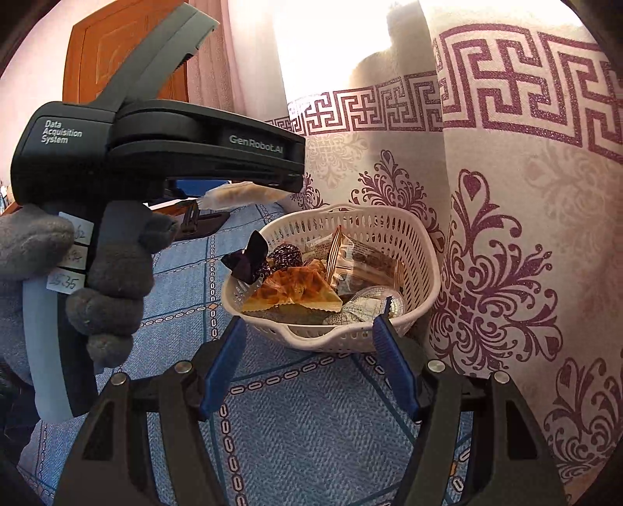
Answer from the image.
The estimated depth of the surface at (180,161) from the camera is 2.8 in.
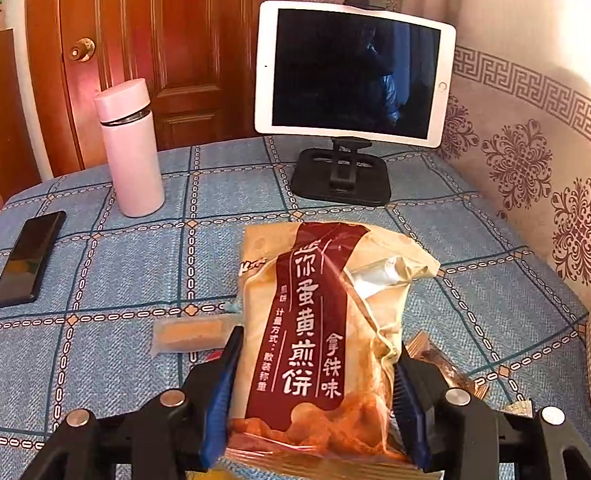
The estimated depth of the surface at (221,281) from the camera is 12.3 in.
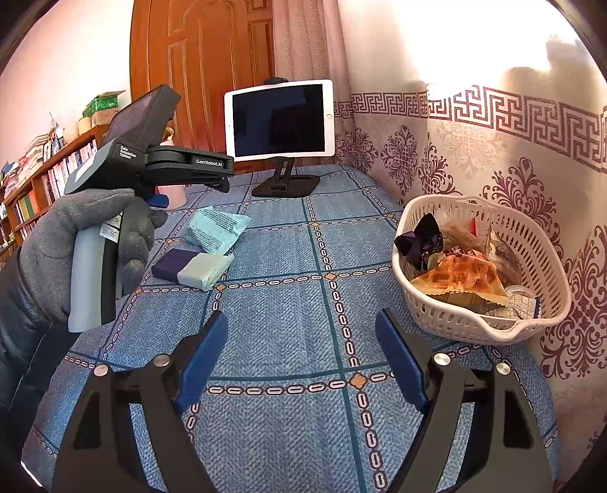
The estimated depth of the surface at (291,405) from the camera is 5.6 in.
